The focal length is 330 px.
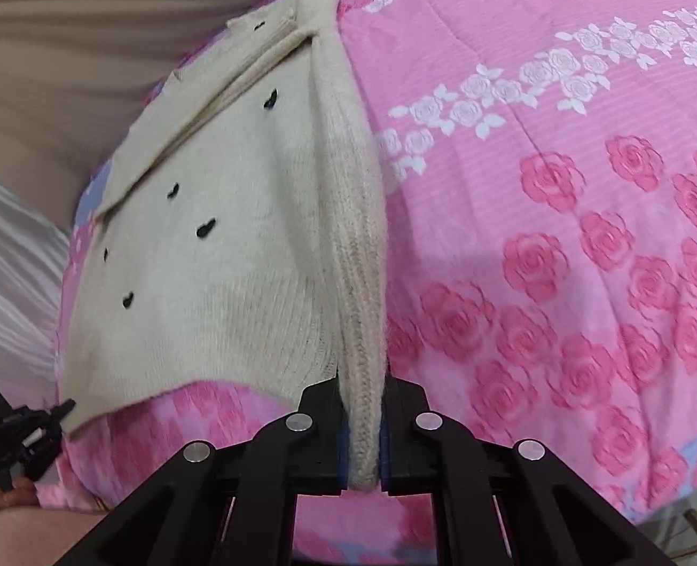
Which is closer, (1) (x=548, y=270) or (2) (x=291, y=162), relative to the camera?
(1) (x=548, y=270)

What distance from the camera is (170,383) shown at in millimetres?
234

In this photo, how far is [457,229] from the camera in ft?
0.52

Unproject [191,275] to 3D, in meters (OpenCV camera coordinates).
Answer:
(-0.130, -0.005, 0.250)

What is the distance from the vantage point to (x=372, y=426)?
0.09 m

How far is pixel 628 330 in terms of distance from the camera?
0.342 feet

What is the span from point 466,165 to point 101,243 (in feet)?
1.60

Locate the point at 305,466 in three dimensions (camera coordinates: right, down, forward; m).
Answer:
(-0.011, 0.044, 0.069)

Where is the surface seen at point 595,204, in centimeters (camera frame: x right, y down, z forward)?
(12.0, -3.8, 12.5)

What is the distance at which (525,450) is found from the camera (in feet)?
0.21

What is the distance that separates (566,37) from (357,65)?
0.565ft

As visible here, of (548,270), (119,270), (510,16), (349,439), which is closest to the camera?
(349,439)

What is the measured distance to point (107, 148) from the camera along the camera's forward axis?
59.3cm

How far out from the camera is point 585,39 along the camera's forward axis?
0.14m

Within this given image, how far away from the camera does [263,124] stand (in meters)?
0.26

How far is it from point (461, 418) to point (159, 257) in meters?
0.29

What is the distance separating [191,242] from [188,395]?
12.8 cm

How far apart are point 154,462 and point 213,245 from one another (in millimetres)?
206

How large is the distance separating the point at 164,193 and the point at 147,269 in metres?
0.09

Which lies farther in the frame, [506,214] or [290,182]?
[290,182]

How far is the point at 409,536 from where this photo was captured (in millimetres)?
125

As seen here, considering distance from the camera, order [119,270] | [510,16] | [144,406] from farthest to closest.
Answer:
[119,270] > [144,406] > [510,16]
